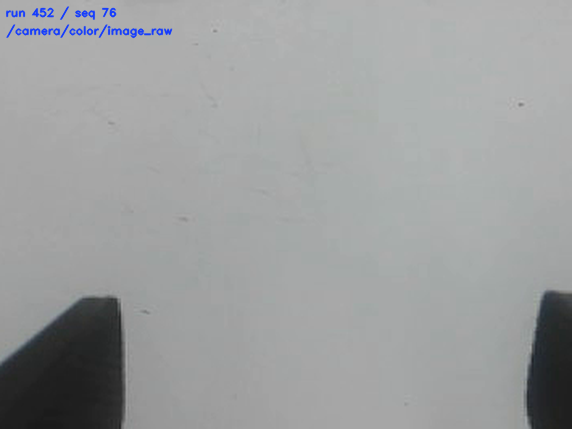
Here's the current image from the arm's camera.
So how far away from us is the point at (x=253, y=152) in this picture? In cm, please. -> ~44.9 cm
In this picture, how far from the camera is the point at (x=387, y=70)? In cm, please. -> ~48.2 cm
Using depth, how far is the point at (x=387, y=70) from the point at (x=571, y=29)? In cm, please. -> ~12.4 cm
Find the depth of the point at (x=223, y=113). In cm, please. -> ~46.6 cm
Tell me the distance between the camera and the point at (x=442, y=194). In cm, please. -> ~42.8 cm
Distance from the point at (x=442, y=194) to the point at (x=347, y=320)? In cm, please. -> ~9.0 cm
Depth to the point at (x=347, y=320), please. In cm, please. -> ~38.9 cm
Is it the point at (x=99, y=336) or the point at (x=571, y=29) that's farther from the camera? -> the point at (x=571, y=29)
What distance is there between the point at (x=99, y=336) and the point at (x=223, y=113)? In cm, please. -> ~36.5 cm
